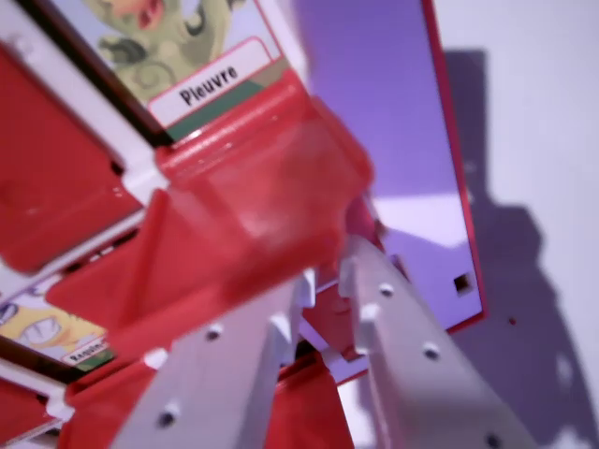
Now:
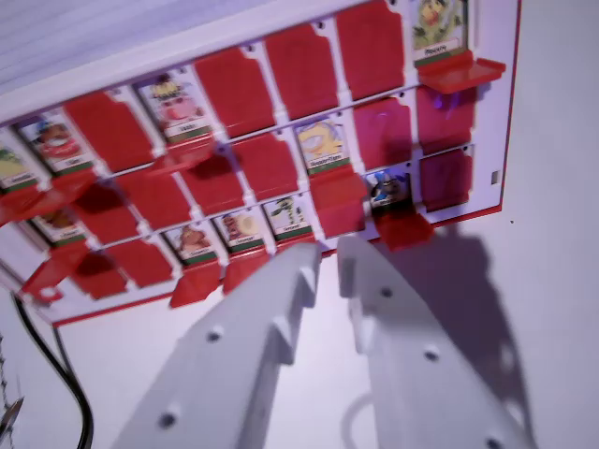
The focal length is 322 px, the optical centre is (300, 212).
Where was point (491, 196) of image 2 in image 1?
[465, 307]
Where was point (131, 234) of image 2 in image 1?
out of view
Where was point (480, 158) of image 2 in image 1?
[420, 270]
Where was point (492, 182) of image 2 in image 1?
[460, 291]
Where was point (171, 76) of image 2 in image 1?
out of view
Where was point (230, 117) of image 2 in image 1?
out of view
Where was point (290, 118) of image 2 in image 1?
out of view
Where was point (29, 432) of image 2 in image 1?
out of view
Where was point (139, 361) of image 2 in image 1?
out of view
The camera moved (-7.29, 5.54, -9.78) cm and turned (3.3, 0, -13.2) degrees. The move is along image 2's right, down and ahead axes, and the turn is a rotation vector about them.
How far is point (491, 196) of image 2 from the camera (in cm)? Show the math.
In image 1: (465, 307)
Lens distortion: small
Without the rotation = (465, 307) rotated by (-3.3, 0, 13.2) degrees = (440, 364)
Parallax in y = 364 - 196 = 168 px
Pixels from centre = 364 - 212 = 152 px
Depth = (focal length * move down - pixels from centre * move ahead) / parallax = (322 * 5.54 - 152 * (-9.78)) / 168 = (1783.88 - (-1486.56)) / 168 = 3270.44 / 168 = 19.5 cm
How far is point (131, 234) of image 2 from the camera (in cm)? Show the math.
In image 1: out of view, so can't triangulate
Estimated depth ~ 18.8 cm
